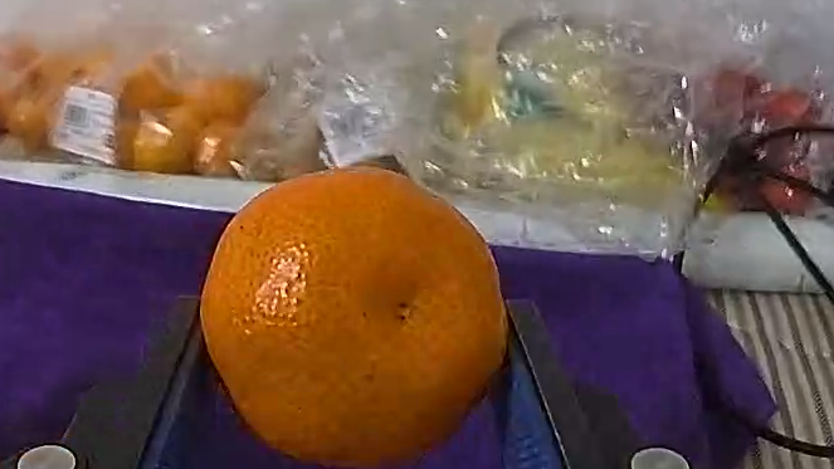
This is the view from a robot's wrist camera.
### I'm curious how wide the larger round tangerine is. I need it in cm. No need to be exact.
4

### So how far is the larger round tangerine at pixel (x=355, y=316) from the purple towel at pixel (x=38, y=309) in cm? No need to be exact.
27

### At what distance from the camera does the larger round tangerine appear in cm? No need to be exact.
10

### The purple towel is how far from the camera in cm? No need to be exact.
32

